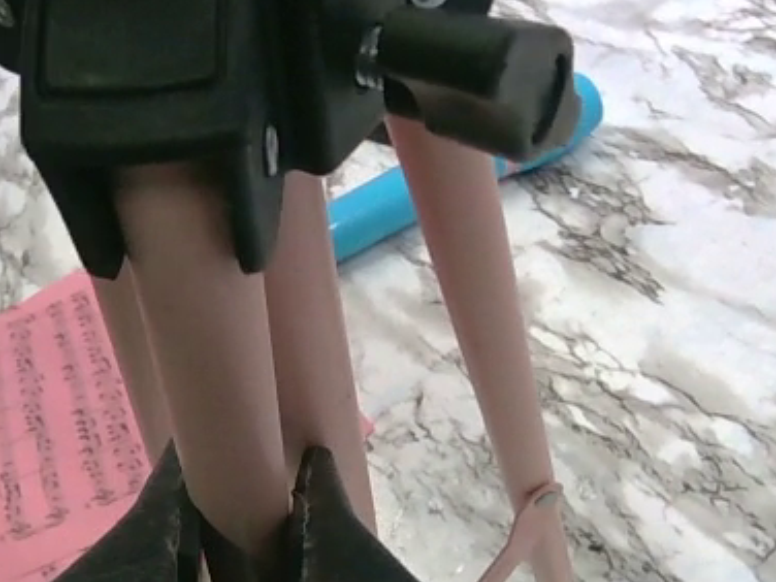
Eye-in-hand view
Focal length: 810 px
> Need depth of the light-blue tube at pixel column 368, row 215 from the camera.
Approximately 18.0 inches.
> From the jaws, how far left or right is the light-blue tube at pixel column 368, row 215?
1.8 inches right.
